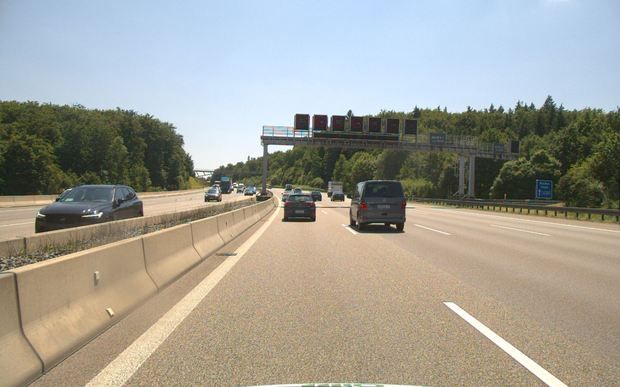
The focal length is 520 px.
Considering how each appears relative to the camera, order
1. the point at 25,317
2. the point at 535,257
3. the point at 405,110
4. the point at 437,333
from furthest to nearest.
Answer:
the point at 405,110, the point at 535,257, the point at 437,333, the point at 25,317

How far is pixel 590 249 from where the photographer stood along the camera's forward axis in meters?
14.4

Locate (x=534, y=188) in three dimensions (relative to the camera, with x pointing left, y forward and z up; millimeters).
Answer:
(-30749, 73141, 214)

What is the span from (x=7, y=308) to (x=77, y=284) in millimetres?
1304

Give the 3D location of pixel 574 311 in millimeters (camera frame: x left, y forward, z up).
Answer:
(-3415, 6863, -1517)

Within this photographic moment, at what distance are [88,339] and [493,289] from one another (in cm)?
602

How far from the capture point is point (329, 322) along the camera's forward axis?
6220mm

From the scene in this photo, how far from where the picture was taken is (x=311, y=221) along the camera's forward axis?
27636mm

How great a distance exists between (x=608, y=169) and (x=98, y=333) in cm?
4379

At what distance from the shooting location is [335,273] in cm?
1003

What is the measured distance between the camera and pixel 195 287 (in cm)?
837

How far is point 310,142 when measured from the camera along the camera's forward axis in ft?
180

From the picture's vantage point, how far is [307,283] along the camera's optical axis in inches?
344

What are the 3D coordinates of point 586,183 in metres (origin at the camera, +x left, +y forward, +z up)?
(-21.61, 41.44, 0.50)

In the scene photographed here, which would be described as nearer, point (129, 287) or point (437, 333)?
point (437, 333)

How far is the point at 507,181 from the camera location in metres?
75.2

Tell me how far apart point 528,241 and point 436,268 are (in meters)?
7.44

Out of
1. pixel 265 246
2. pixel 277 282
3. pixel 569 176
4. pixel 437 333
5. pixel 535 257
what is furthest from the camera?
pixel 569 176

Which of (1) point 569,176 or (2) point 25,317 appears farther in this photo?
(1) point 569,176

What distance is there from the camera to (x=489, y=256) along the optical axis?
12719 millimetres

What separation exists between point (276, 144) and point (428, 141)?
52.7ft

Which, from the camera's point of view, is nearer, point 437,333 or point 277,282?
point 437,333

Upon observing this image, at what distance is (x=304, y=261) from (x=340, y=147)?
43.8 meters
